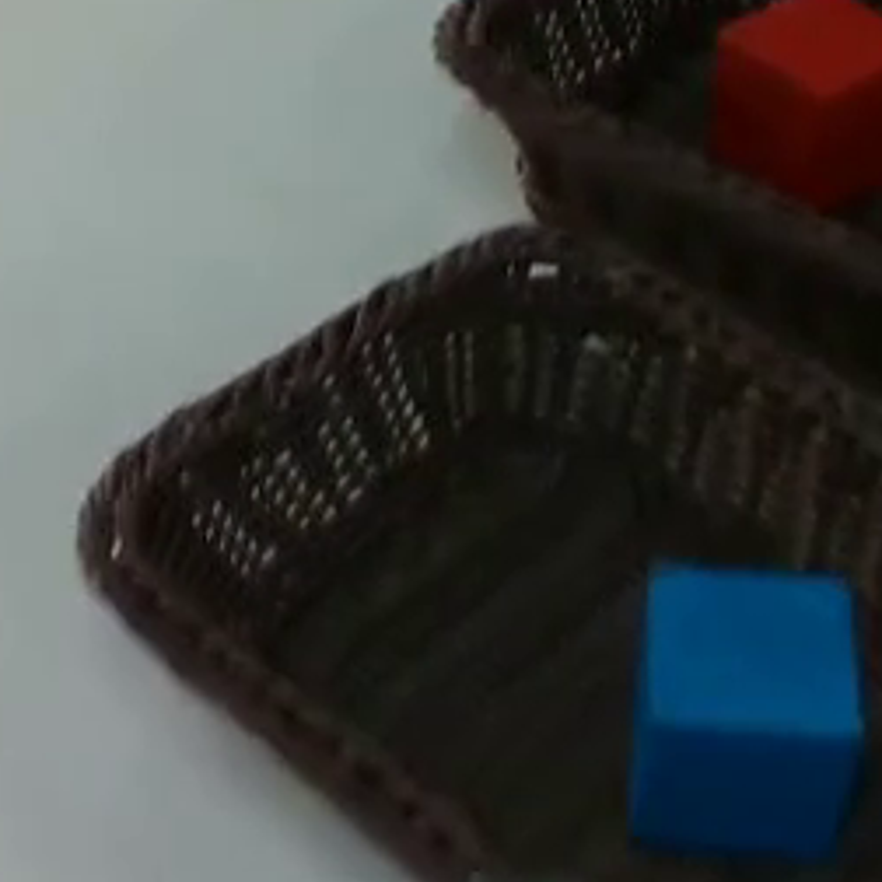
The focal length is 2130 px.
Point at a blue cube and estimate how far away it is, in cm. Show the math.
Position in the image: (750, 680)
Edge pixels: (739, 857), (761, 570)
Apparent size = sqrt((761 - 739)^2 + (857 - 570)^2) = 288 px
Real size ≈ 7.0 cm
Depth = focal length * real size / apparent size = 2130 * 7.0 / 288 = 51.8 cm
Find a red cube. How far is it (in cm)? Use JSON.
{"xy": [820, 78], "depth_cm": 66.6}
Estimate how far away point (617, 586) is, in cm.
58.4
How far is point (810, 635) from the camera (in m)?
0.507
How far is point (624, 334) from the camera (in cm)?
60.7
